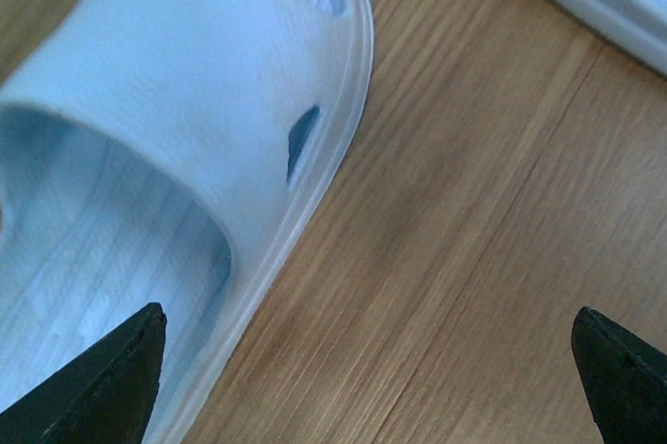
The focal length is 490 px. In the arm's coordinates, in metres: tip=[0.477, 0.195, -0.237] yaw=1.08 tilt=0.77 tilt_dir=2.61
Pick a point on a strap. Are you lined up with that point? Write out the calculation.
Strap: at (168, 69)
Spot straight below the gripper: (339, 325)
Error right in the image ≈ -0.050 m
Error up in the image ≈ 0.062 m
Image right, in the arm's axes = (cos(yaw), sin(yaw)) = (cos(1.08), sin(1.08)) = (0.471, 0.882)
Image up, in the arm's axes = (-sin(yaw), cos(yaw)) = (-0.882, 0.471)
Move = error right × image right + error up × image up = -0.050 × (0.471, 0.882) + 0.062 × (-0.882, 0.471) = (-0.078, -0.015) m
Goal = tip + move = (0.477, 0.195) + (-0.078, -0.015) = (0.399, 0.180) m
Length of the move = √((-0.078)² + (-0.015)²) = 0.079 m
Lined up (within 0.02 m)? 0.079 ≥ 0.02, so no
